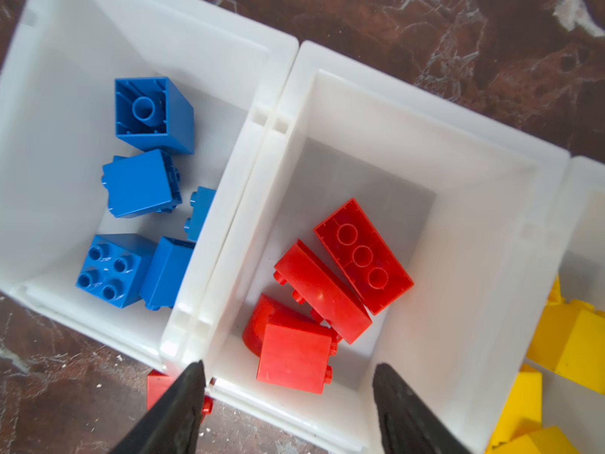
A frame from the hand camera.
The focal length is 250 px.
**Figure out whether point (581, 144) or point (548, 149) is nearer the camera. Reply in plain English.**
That would be point (548, 149).

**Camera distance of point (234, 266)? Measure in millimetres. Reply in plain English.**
Looks like 108 millimetres.

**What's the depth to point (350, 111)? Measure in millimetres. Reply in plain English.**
The depth is 129 millimetres.

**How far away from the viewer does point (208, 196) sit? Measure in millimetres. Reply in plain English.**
That's 153 millimetres.

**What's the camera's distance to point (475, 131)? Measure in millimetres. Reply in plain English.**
111 millimetres from the camera.

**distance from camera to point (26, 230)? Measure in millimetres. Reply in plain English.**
It's about 131 millimetres away.

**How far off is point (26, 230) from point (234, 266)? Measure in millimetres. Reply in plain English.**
Somewhere around 125 millimetres.

